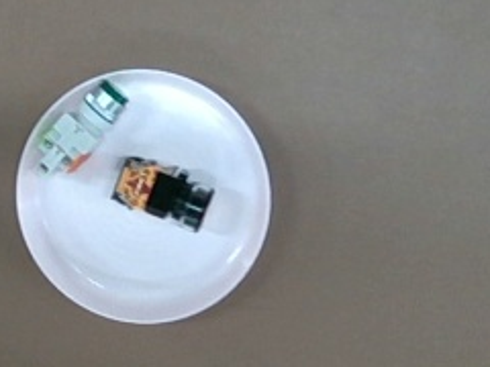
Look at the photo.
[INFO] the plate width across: 7.3 in
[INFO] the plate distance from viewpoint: 23.3 in
